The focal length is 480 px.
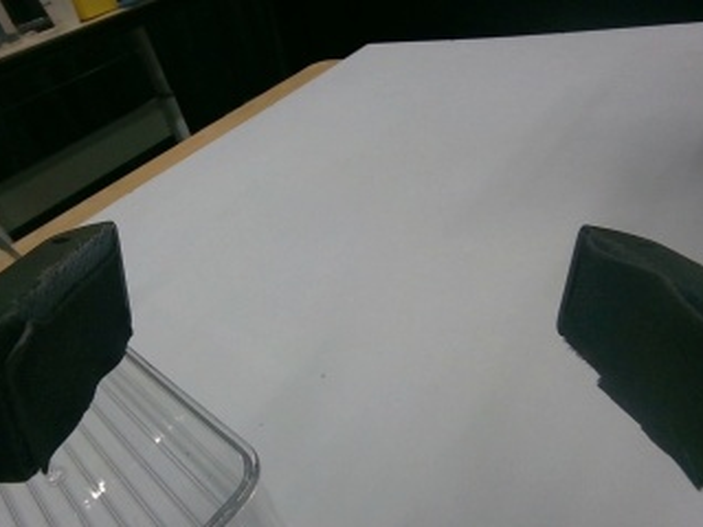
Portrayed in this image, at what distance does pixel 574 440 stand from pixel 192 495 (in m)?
0.148

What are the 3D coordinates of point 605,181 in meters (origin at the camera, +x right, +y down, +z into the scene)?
(0.154, -0.050, 0.305)

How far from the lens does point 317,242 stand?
1.024 ft

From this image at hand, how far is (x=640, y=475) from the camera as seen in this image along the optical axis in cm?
16.8

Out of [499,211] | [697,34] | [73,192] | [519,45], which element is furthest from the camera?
[73,192]

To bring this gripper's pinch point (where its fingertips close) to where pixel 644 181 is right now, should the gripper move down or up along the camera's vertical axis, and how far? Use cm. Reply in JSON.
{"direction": "up", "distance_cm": 5.1}

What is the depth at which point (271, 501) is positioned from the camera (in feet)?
0.594

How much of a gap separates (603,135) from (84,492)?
1.247ft

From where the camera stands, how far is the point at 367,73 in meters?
0.569

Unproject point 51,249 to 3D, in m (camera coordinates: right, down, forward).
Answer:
(-0.051, -0.002, 0.077)

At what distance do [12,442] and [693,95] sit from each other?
45.0 centimetres

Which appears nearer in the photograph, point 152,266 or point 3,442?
point 3,442

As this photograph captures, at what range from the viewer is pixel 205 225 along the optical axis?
0.361 meters

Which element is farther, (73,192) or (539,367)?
(73,192)

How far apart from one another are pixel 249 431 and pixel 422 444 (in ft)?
0.247

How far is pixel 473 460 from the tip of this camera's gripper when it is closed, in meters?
0.109

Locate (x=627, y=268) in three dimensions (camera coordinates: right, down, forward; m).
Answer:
(0.044, 0.001, 0.080)

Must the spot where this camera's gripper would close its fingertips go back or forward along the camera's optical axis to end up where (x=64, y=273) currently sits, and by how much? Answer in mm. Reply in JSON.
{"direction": "back", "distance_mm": 41}

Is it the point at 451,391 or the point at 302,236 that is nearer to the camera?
the point at 451,391

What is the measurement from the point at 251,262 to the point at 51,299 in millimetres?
244

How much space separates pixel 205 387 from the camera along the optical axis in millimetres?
232

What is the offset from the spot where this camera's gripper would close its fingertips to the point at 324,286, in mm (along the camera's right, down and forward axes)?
(-16, 11, 164)

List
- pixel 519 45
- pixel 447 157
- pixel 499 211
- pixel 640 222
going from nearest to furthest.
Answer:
pixel 640 222 < pixel 499 211 < pixel 447 157 < pixel 519 45

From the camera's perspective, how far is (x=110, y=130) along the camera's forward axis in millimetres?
1670

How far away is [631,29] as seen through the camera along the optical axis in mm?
498

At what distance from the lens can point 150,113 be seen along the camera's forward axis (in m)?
1.769
